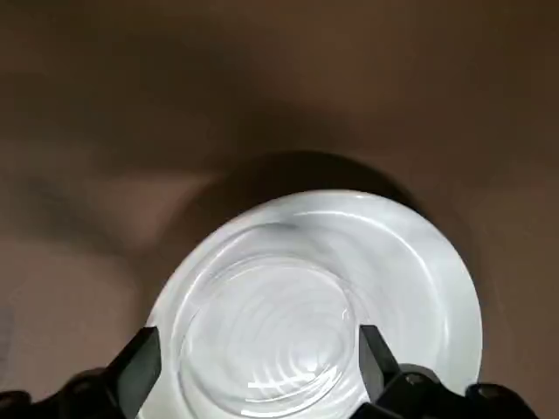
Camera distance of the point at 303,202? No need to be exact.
16 cm.

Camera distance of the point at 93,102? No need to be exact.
15 cm.

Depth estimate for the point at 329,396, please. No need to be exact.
20 cm.

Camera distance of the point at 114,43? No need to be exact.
15 cm.

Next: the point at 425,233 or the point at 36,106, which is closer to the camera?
The point at 36,106.

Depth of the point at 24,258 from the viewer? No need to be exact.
16 cm.

